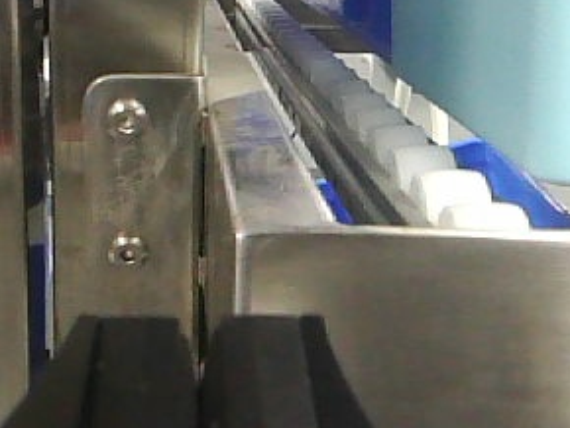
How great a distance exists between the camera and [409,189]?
1.188 ft

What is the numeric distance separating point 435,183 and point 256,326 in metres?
0.25

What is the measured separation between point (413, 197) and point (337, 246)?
0.484 feet

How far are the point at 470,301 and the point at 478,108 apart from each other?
160 mm

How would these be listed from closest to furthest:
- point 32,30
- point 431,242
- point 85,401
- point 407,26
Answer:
point 85,401 < point 431,242 < point 32,30 < point 407,26

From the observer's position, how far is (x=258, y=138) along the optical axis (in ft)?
0.89

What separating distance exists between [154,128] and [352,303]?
0.12 metres

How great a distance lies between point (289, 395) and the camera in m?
0.10

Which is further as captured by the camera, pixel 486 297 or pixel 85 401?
pixel 486 297

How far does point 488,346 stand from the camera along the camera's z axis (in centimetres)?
21.9

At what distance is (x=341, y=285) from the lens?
0.703 feet

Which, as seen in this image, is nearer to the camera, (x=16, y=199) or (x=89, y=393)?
(x=89, y=393)

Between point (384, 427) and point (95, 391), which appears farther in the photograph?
point (384, 427)

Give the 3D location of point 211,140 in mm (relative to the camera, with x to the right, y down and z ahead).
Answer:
(-21, -21, 279)

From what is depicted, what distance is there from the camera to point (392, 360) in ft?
0.71

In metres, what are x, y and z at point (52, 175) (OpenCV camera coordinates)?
(-0.076, -0.012, 0.313)

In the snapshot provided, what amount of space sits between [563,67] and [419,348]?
0.14m

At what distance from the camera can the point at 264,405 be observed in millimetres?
95

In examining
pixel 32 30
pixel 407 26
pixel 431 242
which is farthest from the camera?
pixel 407 26

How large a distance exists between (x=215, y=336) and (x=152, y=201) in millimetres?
212

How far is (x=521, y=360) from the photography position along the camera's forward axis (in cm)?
22.0

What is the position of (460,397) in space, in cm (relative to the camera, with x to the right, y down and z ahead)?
(3.7, 3.9, 22.2)

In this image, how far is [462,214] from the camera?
0.29 metres
